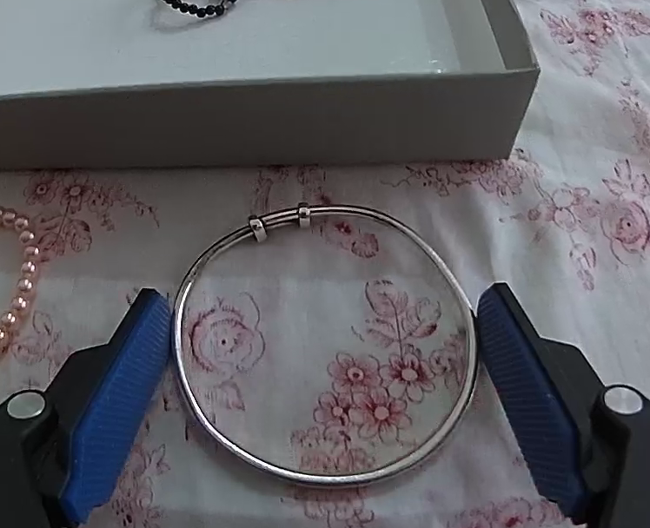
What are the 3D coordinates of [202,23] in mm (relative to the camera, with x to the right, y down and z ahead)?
(-45, -86, 177)

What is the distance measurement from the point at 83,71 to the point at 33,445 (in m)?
0.144

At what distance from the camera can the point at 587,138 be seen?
5.99 inches

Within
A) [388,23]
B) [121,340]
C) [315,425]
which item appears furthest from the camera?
[388,23]

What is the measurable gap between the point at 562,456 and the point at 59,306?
120 millimetres

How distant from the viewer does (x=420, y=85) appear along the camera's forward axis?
117mm

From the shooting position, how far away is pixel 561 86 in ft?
0.535

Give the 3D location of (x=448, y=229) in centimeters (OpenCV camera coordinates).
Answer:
(3.3, -0.9, 13.9)

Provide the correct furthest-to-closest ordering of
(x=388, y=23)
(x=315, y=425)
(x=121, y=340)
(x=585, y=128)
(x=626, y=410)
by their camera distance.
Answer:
1. (x=388, y=23)
2. (x=585, y=128)
3. (x=315, y=425)
4. (x=121, y=340)
5. (x=626, y=410)

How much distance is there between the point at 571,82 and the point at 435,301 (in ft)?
0.317

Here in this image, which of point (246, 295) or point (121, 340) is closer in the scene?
point (121, 340)

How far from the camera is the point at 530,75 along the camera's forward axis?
0.117m

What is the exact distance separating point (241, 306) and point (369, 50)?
0.317 feet

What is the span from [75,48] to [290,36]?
83mm

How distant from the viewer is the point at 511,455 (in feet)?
0.366

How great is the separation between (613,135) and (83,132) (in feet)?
0.524

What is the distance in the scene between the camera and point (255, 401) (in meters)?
0.119

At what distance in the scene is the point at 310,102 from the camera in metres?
0.121

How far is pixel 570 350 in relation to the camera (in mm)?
86

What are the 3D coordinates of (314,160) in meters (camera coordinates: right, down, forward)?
(-0.003, -0.028, 0.142)

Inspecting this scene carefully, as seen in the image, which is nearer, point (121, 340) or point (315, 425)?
point (121, 340)

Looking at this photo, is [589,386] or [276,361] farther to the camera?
[276,361]

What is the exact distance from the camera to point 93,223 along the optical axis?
140mm
